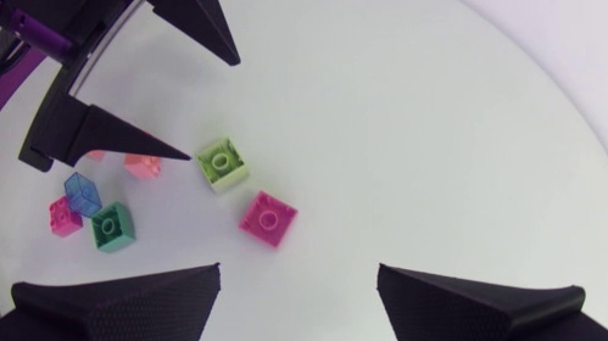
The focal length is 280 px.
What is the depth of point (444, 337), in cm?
6.5
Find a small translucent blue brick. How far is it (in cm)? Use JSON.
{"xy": [84, 201], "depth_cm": 18.7}
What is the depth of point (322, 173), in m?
0.227
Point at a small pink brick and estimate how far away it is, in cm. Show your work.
Position in the image: (268, 218)
Edge pixels: (248, 207), (286, 229)
Apparent size = √((286 − 248)² + (229 − 207)²) = 44 px
Real size ≈ 3.2 cm
Depth = focal length × real size / apparent size = 280 × 3.2 / 44 = 20.4 cm
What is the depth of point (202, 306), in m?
0.093
